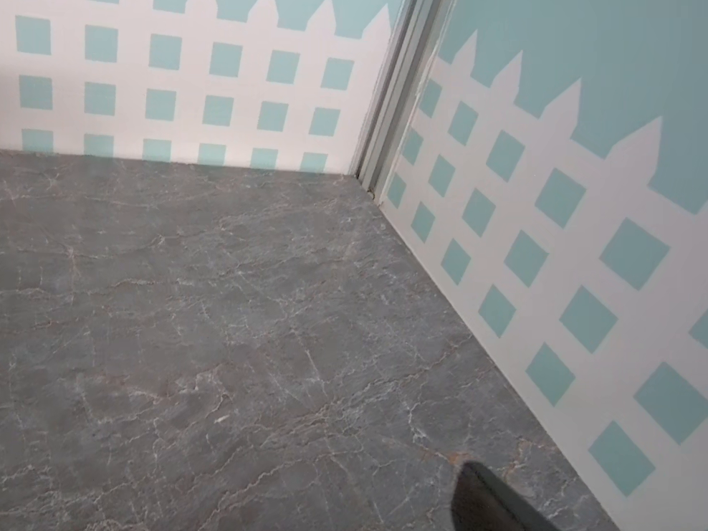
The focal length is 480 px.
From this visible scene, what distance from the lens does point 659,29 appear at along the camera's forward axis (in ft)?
1.078

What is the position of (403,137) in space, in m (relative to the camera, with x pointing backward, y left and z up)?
(-0.550, -0.047, 0.132)

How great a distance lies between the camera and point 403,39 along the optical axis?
0.502m

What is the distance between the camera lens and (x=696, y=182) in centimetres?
31.5

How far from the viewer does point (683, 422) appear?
1.066 feet

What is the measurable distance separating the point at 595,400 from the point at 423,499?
6.16 inches

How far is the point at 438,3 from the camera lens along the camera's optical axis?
481 millimetres

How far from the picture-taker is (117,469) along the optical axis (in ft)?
0.689

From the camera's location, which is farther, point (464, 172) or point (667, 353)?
point (464, 172)

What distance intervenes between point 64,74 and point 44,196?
13.1 cm

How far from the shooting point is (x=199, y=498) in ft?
0.714

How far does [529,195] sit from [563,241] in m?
0.042

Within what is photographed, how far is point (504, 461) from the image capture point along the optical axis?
1.004 ft

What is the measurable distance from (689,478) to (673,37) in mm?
225

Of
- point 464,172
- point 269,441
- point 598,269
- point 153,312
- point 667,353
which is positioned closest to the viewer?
point 269,441

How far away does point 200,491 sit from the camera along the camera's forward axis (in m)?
0.220

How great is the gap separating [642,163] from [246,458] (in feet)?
0.919

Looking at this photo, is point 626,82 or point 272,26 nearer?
point 626,82

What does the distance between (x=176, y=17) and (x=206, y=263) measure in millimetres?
229

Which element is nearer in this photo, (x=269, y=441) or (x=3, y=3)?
(x=269, y=441)

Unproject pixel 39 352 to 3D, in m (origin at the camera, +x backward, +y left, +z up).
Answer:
(-0.236, 0.174, -0.047)

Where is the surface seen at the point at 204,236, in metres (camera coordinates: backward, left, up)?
(-0.369, 0.120, 0.022)

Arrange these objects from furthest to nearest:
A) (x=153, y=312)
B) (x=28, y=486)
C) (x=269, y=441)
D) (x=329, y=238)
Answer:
(x=329, y=238), (x=153, y=312), (x=269, y=441), (x=28, y=486)
